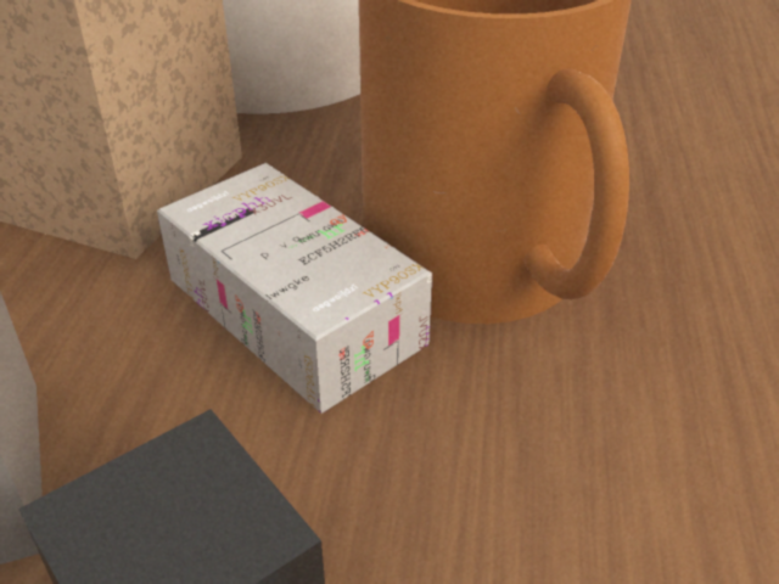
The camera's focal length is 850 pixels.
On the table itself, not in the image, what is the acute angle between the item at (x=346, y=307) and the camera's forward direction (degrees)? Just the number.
42
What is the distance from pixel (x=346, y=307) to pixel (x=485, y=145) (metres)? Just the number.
0.066
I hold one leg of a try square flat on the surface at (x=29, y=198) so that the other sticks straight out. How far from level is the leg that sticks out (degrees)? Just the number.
0
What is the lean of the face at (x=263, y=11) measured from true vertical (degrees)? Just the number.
8
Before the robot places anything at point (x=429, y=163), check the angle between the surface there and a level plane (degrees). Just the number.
90
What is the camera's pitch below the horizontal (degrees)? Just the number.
40
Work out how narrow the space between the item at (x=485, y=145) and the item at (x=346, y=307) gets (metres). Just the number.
0.008
